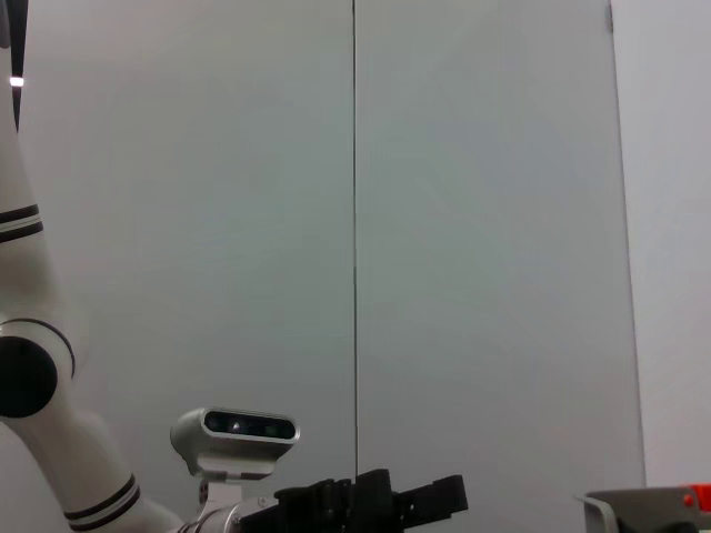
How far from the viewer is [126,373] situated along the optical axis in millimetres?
794

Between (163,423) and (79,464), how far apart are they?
34.2 cm

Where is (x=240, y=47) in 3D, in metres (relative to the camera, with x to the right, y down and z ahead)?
(-0.156, -0.283, 0.863)

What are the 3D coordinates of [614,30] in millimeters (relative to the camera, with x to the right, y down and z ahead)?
(375, -356, 1012)

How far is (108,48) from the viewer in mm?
825

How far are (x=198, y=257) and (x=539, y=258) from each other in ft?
1.50

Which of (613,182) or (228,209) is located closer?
(228,209)

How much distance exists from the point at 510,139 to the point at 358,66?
23.5cm

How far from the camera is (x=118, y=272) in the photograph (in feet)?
2.63

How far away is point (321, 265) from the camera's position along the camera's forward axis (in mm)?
856

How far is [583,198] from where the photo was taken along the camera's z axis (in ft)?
3.17

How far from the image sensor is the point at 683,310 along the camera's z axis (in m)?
0.85

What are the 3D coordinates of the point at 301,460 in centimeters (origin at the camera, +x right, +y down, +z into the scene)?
(-7.5, 23.5, 82.9)

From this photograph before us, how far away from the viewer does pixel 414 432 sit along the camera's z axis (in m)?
0.86

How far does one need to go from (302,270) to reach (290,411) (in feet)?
0.58

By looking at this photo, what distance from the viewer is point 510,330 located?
90.9 cm

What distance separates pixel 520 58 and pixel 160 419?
689mm

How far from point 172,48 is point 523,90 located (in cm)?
48.1

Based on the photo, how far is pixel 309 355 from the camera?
84.2cm
